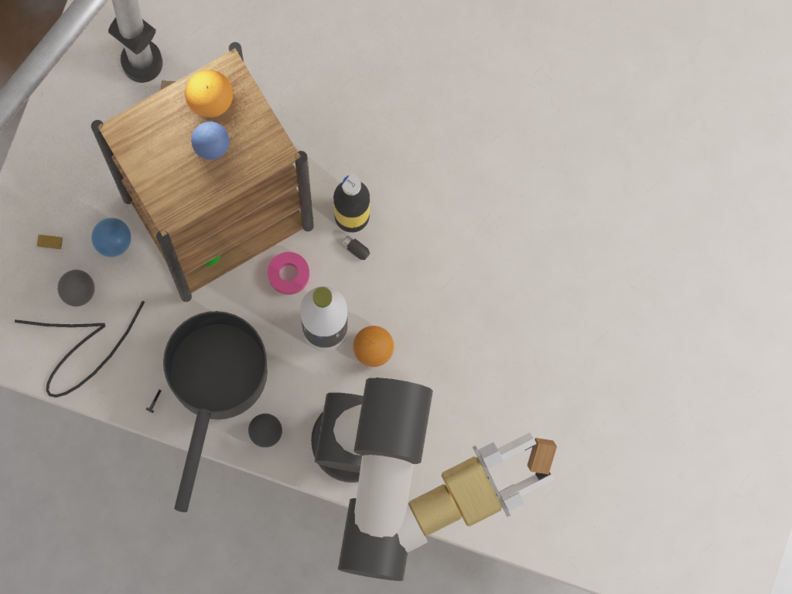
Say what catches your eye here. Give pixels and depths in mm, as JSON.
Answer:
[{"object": "ball", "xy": [76, 288], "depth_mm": 3925}]

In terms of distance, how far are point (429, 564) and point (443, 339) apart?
0.990m

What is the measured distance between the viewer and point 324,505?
4.866 metres

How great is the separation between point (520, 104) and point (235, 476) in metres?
1.207

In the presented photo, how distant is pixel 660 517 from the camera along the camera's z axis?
3.929 m

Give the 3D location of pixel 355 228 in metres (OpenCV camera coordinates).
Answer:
(-0.068, -0.115, 3.983)

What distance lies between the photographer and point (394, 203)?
13.196 feet

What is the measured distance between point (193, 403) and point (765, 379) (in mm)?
961

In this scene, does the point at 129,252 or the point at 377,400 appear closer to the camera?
the point at 377,400

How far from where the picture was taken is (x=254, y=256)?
3.995 m

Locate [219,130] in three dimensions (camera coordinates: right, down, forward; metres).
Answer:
(-0.262, -0.247, 3.494)

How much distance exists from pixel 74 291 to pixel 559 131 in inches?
34.21

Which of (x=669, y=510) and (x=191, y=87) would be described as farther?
(x=669, y=510)

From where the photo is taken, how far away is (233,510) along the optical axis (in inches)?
191.39

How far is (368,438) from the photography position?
355.6 centimetres

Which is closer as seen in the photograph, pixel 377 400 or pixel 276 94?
pixel 377 400

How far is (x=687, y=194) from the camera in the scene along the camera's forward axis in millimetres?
4033

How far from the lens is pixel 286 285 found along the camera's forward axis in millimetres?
3974
